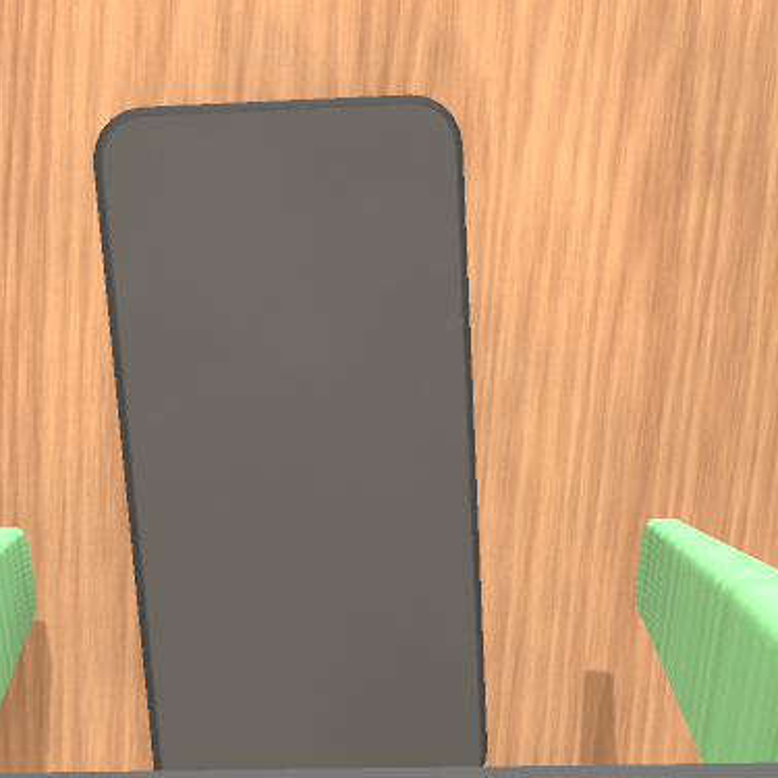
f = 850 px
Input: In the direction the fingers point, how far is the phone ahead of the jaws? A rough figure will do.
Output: 16 mm.
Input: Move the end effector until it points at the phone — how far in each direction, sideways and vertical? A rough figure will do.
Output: Left 7 mm / up 20 mm.
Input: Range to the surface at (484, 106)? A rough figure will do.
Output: 167 mm.
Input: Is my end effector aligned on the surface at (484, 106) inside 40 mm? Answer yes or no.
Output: No.
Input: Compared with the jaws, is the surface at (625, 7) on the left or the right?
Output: Right.
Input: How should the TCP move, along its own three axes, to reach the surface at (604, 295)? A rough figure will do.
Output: Right 55 mm / up 42 mm / forward 35 mm.
